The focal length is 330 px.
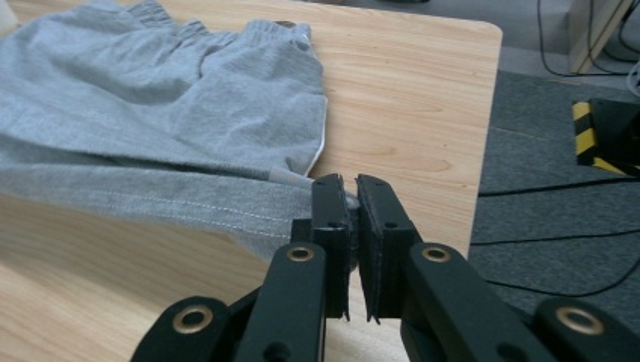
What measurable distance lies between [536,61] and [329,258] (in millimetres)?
1643

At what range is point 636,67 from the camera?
1.25 m

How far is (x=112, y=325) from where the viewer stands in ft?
0.60

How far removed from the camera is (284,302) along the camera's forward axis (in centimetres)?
5.7

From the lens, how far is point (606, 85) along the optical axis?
122.1 centimetres

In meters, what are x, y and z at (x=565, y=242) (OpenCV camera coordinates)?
(0.640, 0.160, 0.845)

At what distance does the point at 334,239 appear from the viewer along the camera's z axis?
0.08 metres

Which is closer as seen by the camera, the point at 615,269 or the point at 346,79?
the point at 346,79

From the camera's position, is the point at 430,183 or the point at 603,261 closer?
the point at 430,183

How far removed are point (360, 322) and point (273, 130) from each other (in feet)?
0.50

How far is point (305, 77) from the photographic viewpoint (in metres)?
0.30

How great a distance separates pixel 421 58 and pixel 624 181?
3.289 feet

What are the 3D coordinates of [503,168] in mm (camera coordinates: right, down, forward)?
(571, -39, 1011)

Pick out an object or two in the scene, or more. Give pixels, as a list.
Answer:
- grey fabric (151,128)

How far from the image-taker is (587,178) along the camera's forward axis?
0.96 metres

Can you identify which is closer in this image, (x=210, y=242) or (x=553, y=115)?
(x=210, y=242)

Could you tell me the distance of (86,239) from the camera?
22.3 centimetres

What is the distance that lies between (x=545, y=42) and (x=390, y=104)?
1564mm
